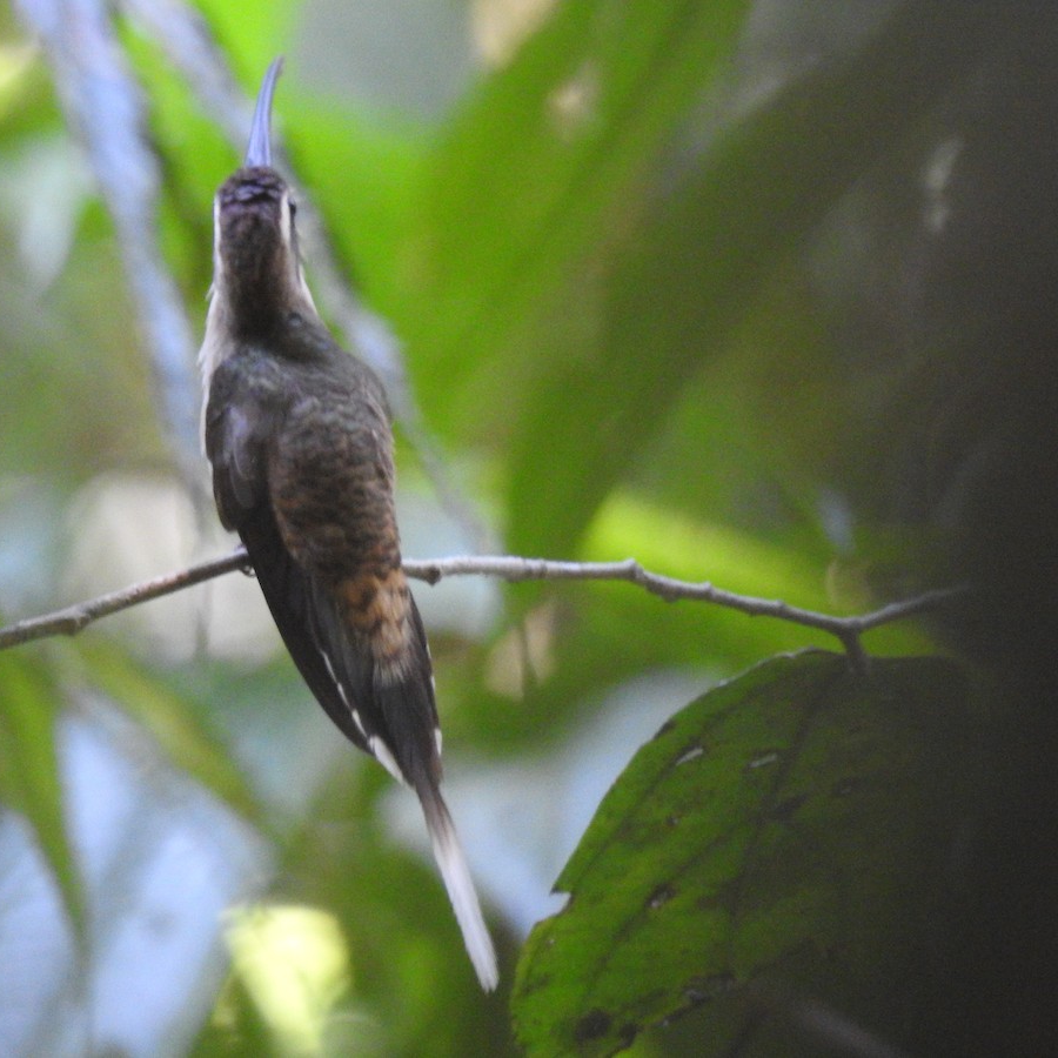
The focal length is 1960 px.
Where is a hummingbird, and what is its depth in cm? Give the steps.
Position in the image: (319, 502)
Edges: (269, 65), (488, 989)
Size in pixels = √((488 − 269)² + (989 − 65)²) = 950 px
Actual size ≈ 14.9 cm
Distance from the camera = focal length × actual size ÷ size in pixels = 1960 × 14.9 ÷ 950 = 30.7 cm
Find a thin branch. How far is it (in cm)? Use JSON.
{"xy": [426, 573], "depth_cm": 32.0}
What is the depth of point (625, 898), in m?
0.321
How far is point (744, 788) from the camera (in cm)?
32.7
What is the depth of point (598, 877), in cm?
32.1
